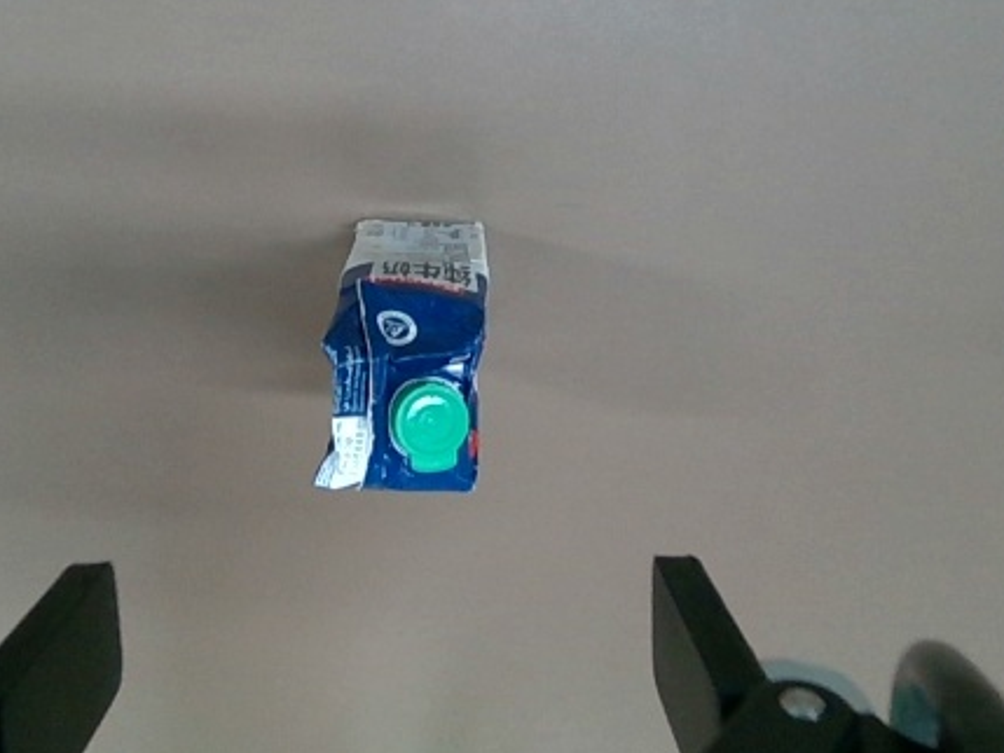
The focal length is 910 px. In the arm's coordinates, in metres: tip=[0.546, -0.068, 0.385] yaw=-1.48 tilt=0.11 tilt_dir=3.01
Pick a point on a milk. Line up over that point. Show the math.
Milk: pixel (408, 358)
Going straight down, the gripper lands at: (435, 202)
Gap right in the picture ≈ -0.007 m
Gap up in the picture ≈ -0.029 m
Picture right, in the arm's axes = (cos(yaw), sin(yaw)) = (cos(-1.48), sin(-1.48)) = (0.091, -0.996)
Picture up, in the arm's axes = (-sin(yaw), cos(yaw)) = (0.996, 0.091)
Move = gap right × picture right + gap up × picture up = -0.007 × (0.091, -0.996) + (-0.029) × (0.996, 0.091) = (-0.030, 0.004) m
New position = tip + move = (0.546, -0.068) + (-0.030, 0.004) = (0.516, -0.064) m
Distance to move = √((-0.030)² + 0.004²) = 0.030 m
Lined up before moving (within 0.02 m)? 0.030 ≥ 0.02, so no
